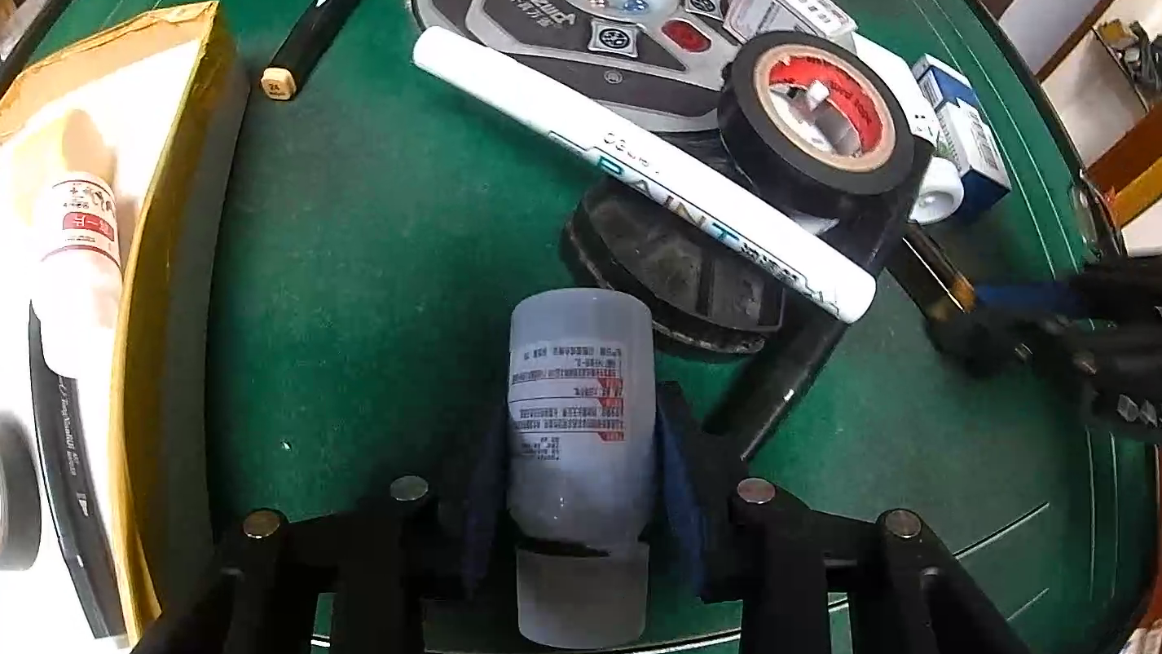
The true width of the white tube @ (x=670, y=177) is 1.4 centimeters.
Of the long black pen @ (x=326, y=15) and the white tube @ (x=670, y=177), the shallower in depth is the white tube.
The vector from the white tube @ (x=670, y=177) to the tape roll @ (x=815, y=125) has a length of 5.3 centimeters.
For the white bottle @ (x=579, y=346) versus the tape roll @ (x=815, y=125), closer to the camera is the white bottle.
